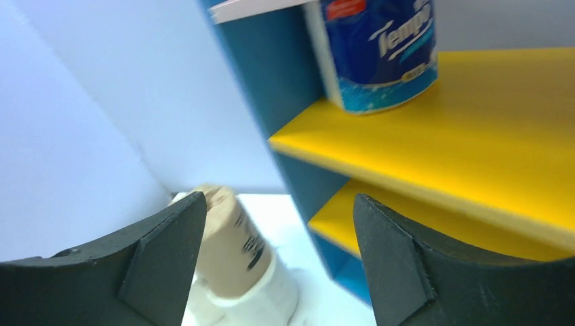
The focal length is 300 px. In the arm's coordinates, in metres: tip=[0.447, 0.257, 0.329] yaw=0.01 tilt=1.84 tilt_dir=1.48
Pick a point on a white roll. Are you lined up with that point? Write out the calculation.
White roll: pixel (264, 308)
Going straight down, the gripper lands at: (308, 258)
Gap right in the picture ≈ -0.117 m
Gap up in the picture ≈ 0.103 m (measured in the arm's xy plane; from this camera angle, the point appears below the landing spot)
Picture right, in the arm's axes = (cos(yaw), sin(yaw)) = (cos(0.01), sin(0.01)) = (1.000, 0.010)
Picture up, in the arm's axes = (-sin(yaw), cos(yaw)) = (-0.010, 1.000)
Move = gap right * picture right + gap up * picture up = -0.117 * (1.000, 0.010) + 0.103 * (-0.010, 1.000) = (-0.118, 0.102) m
New position = tip + move = (0.447, 0.257) + (-0.118, 0.102) = (0.329, 0.359) m
Length of the move = sqrt((-0.118)^2 + 0.102^2) = 0.156 m
Lined up (within 0.02 m)? 0.156 >= 0.02, so no
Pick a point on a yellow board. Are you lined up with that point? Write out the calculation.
Yellow board: pixel (470, 149)
Going straight down, the gripper lands at: (308, 258)
Gap right in the picture ≈ 0.120 m
Gap up in the picture ≈ 0.053 m
Picture right, in the arm's axes = (cos(yaw), sin(yaw)) = (cos(0.01), sin(0.01)) = (1.000, 0.010)
Picture up, in the arm's axes = (-sin(yaw), cos(yaw)) = (-0.010, 1.000)
Move = gap right * picture right + gap up * picture up = 0.120 * (1.000, 0.010) + 0.053 * (-0.010, 1.000) = (0.119, 0.054) m
New position = tip + move = (0.447, 0.257) + (0.119, 0.054) = (0.566, 0.311) m
Length of the move = sqrt(0.119^2 + 0.054^2) = 0.131 m
Lined up (within 0.02 m)? 0.131 >= 0.02, so no
